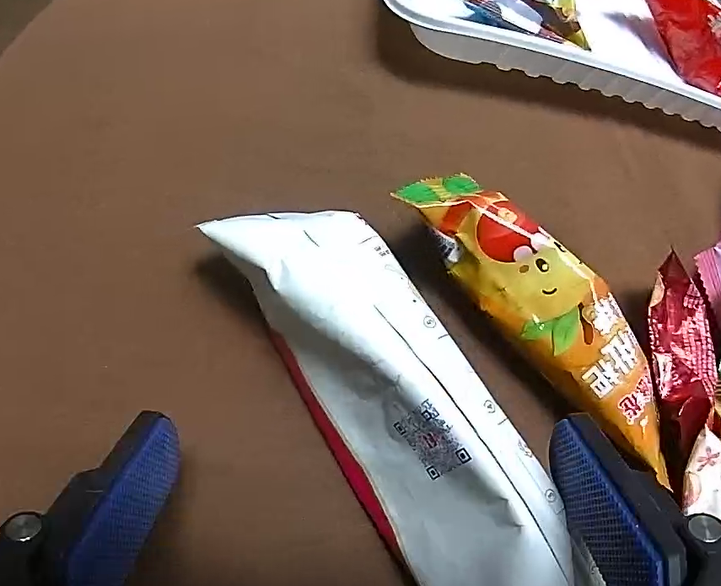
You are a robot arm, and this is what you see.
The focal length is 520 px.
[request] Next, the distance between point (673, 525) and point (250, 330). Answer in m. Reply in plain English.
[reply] A straight line from point (673, 525) to point (250, 330) would be 0.125 m long.
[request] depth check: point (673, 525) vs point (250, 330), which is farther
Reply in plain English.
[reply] Of point (673, 525) and point (250, 330), the camera is farther from point (250, 330).
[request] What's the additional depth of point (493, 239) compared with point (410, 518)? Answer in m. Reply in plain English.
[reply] The difference in camera distance, point (493, 239) minus point (410, 518), is 0.026 m.
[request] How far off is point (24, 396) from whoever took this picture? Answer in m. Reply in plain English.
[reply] In camera coordinates, point (24, 396) has a depth of 0.136 m.
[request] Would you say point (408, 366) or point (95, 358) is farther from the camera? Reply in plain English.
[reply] Of the pair point (408, 366) and point (95, 358), the one farther out is point (95, 358).
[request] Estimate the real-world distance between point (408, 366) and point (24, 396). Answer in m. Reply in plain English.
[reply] The distance of point (408, 366) from point (24, 396) is about 0.118 m.
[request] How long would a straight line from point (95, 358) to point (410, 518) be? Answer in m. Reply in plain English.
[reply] Point (410, 518) lies at a distance from point (95, 358) of about 0.103 m.
